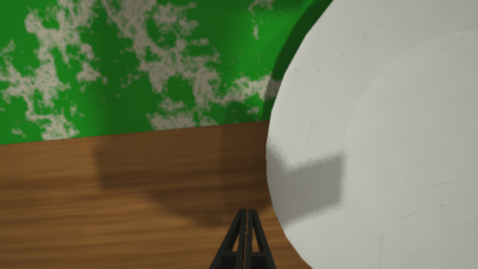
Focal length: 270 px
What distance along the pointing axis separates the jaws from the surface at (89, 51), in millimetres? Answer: The surface at (89, 51): 17 mm.
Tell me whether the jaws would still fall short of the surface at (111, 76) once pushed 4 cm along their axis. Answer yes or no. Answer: No
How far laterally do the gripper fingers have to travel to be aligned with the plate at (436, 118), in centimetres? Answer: Estimate: 8.0 cm right.
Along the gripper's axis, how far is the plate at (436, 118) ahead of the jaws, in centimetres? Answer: The plate at (436, 118) is 1.5 cm ahead.
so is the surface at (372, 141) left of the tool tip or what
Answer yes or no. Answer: No
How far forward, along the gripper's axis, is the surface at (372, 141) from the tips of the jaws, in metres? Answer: I'd say 0.014 m.
